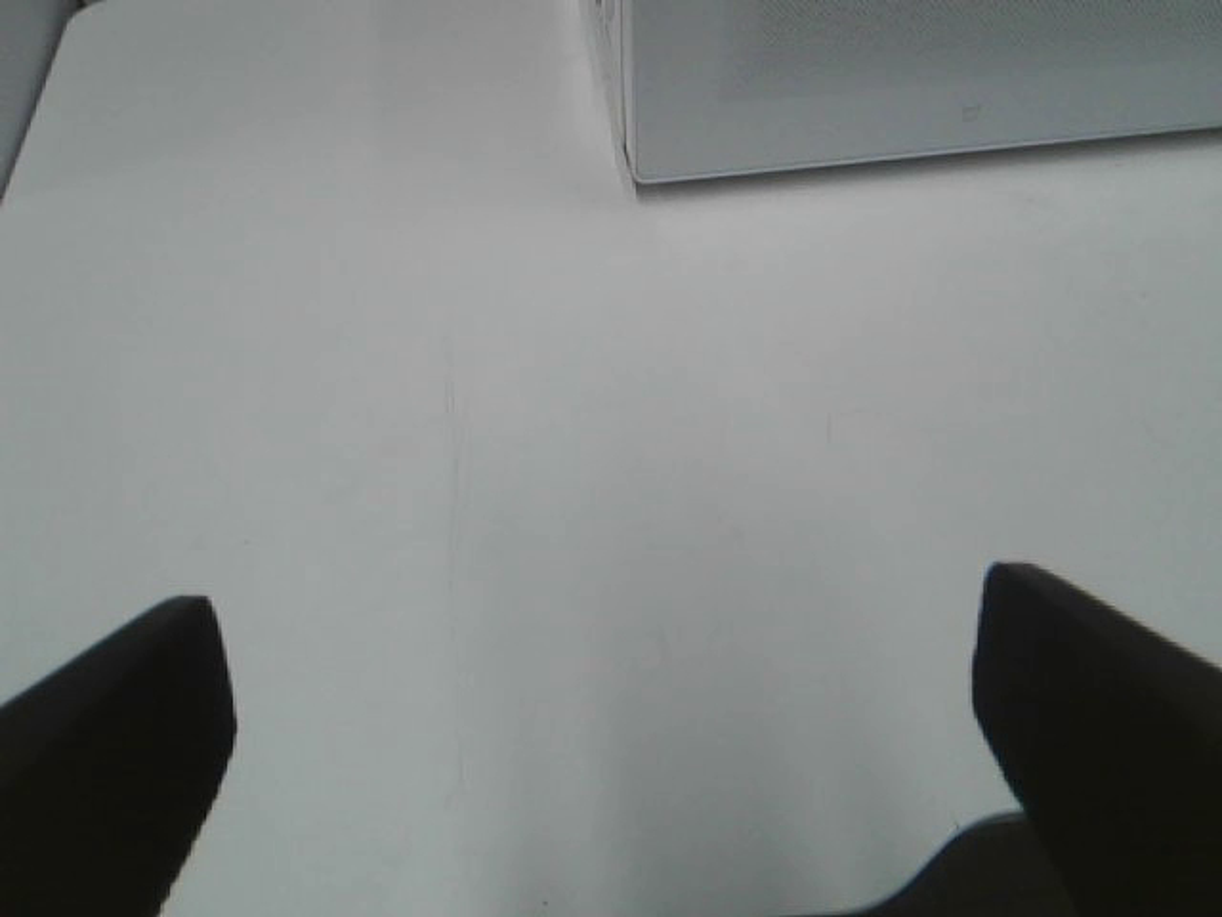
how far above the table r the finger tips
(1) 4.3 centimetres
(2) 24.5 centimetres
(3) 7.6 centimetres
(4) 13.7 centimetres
(2)
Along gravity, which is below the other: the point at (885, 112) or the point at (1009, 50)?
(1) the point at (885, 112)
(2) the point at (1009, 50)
(1)
